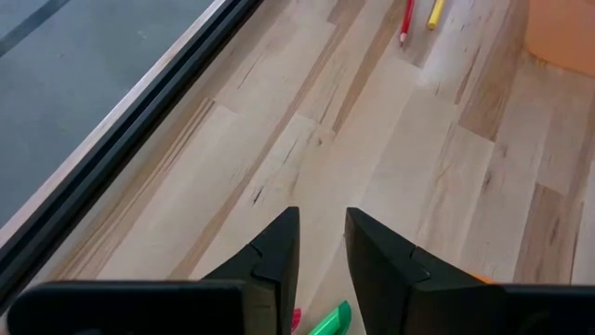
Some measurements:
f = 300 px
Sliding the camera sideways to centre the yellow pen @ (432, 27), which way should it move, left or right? right
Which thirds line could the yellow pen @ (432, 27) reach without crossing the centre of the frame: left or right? right
